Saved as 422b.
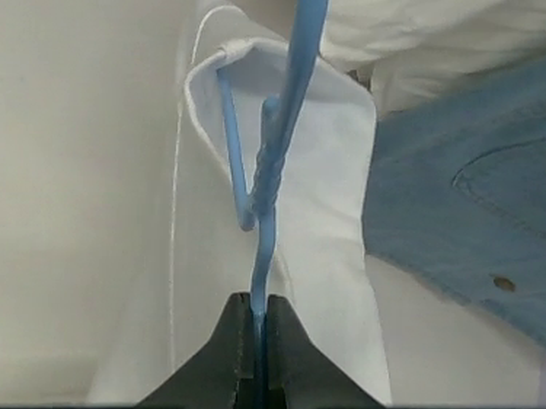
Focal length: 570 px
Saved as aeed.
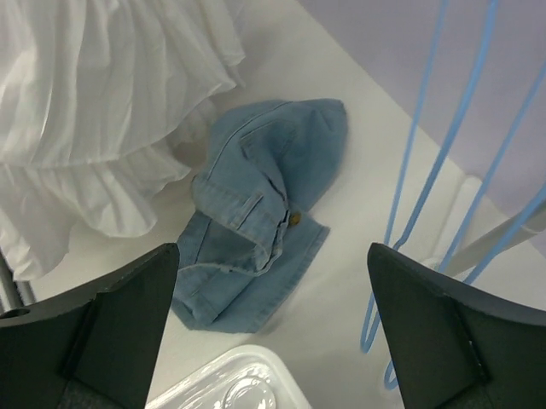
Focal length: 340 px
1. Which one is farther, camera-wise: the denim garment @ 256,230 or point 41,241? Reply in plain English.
Looks like the denim garment @ 256,230.
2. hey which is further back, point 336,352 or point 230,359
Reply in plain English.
Point 336,352 is deeper.
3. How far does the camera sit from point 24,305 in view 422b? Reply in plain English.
It's 40.9 cm away.
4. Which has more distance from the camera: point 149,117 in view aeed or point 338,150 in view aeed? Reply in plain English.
Point 338,150 in view aeed is further away.
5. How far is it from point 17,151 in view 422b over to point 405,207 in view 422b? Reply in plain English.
28.9 cm
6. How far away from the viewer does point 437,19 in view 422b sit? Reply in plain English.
Estimated at 29.4 cm.
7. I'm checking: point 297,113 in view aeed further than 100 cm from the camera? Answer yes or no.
no
